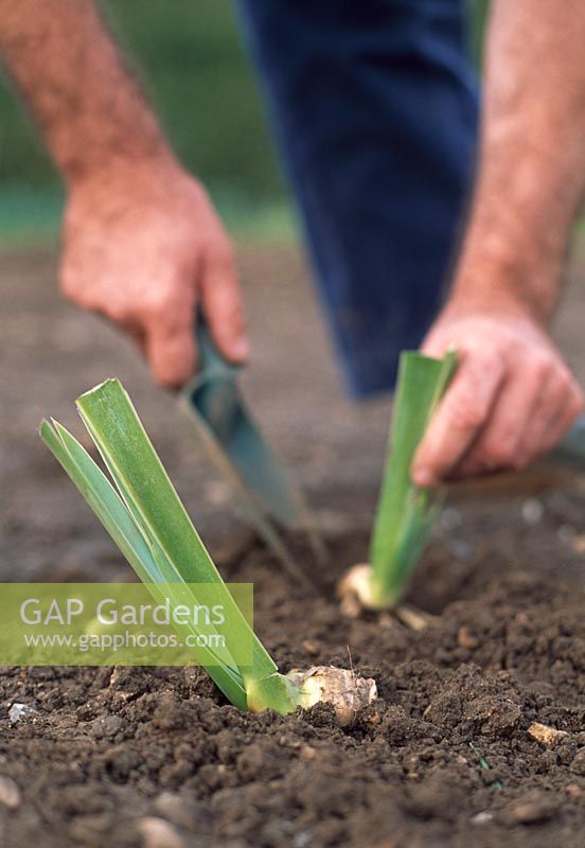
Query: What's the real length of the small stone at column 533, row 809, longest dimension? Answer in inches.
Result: 0.9 in
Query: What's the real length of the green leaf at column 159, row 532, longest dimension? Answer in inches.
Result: 6.5 in
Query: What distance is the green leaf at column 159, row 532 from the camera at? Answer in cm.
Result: 65.0 cm
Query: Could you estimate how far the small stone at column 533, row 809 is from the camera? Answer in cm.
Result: 58.7 cm
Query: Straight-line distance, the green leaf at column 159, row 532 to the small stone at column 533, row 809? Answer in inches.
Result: 7.8 in
